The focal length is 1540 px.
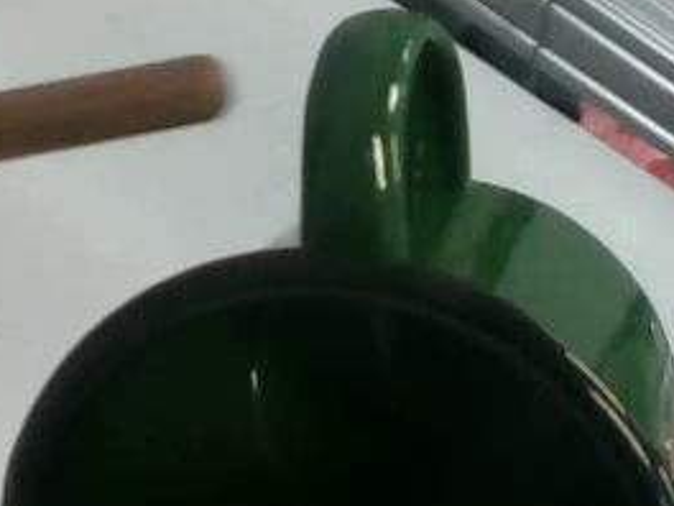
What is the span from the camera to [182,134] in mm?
634

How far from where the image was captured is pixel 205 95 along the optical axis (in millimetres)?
206

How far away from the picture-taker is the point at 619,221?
2.346 ft

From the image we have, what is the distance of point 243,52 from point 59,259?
0.489 feet

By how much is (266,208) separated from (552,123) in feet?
0.577

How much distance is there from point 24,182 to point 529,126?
253 mm

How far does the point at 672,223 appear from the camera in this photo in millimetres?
730

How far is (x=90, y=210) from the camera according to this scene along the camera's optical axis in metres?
0.592

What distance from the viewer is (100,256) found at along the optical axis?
581 mm

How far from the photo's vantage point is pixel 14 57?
0.620 m

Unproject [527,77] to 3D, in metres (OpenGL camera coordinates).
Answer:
(0.119, 0.109, -0.957)

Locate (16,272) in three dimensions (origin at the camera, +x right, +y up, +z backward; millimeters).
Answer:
(-114, -7, -562)

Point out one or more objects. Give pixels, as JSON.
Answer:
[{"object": "handle", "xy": [386, 144]}]

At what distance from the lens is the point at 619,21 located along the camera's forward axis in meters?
0.925
